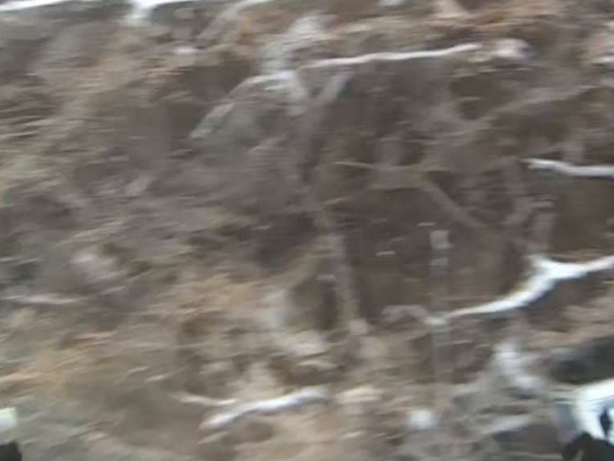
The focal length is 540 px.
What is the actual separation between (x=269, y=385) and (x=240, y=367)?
0.014 m

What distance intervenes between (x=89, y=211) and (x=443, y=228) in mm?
163

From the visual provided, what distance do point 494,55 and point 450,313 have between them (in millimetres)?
124

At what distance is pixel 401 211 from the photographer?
25.2 centimetres

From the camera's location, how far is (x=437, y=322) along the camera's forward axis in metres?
0.240

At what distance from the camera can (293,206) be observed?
252 millimetres

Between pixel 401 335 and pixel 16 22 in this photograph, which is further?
pixel 16 22

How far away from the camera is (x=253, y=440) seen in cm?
22.9

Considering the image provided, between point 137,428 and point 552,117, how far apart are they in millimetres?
229

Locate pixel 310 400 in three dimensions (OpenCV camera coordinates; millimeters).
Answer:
(1, 63, 233)

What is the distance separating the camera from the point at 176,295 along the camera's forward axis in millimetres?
242

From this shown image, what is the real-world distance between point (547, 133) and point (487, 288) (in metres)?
0.078

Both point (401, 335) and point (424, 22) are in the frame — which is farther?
point (424, 22)

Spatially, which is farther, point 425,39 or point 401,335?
point 425,39

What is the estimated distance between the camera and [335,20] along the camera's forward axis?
0.277 m

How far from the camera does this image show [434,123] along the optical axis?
263 mm

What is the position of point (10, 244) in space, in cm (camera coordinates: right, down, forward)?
(-13.6, 0.5, 24.6)

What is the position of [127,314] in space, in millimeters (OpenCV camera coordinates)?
(-79, 33, 240)

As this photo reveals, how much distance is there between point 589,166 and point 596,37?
6.8 cm

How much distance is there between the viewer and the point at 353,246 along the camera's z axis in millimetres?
248

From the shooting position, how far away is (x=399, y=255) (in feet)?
0.811
